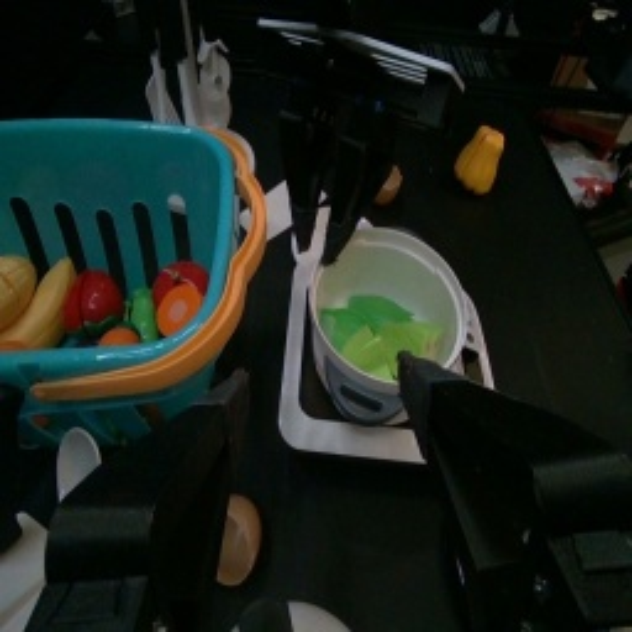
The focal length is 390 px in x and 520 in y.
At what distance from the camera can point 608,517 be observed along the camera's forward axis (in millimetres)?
72

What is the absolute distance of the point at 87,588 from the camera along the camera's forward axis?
0.223ft

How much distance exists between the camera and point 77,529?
69 mm

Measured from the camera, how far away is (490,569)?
0.100 metres
